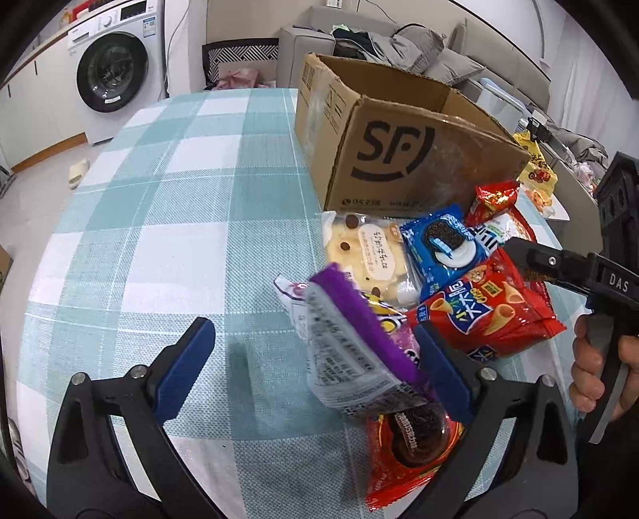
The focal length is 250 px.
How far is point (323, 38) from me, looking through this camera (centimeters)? approximately 100.5 cm
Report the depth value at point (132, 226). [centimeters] approximately 21.3 cm
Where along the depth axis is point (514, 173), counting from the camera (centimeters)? approximately 22.0 cm
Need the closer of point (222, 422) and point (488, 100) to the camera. point (222, 422)
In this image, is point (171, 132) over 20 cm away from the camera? yes
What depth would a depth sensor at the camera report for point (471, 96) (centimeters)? approximately 141.7 cm
